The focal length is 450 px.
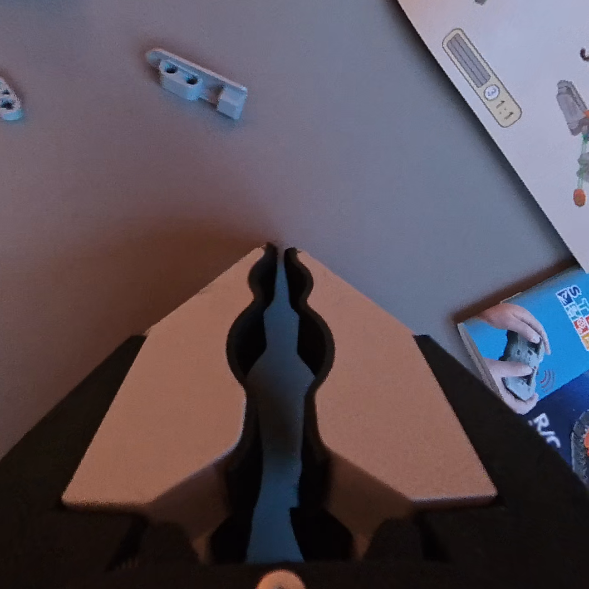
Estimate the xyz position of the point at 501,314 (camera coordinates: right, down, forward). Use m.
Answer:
(0.078, 0.007, 0.171)

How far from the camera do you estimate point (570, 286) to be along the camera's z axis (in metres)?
0.182

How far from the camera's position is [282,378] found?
0.478 feet

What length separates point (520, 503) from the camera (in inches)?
2.54

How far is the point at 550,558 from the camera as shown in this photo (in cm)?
5.8

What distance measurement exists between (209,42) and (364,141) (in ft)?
0.239

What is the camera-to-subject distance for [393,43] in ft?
0.660

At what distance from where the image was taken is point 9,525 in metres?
0.061

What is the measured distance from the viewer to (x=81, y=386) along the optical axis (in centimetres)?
8.3

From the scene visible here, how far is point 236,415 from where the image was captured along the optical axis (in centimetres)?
7.8

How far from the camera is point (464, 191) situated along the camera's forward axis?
0.189m

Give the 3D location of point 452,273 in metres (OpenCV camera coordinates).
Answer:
(0.061, -0.008, 0.175)

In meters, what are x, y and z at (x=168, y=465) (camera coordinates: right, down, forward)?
(-0.019, 0.026, 0.069)
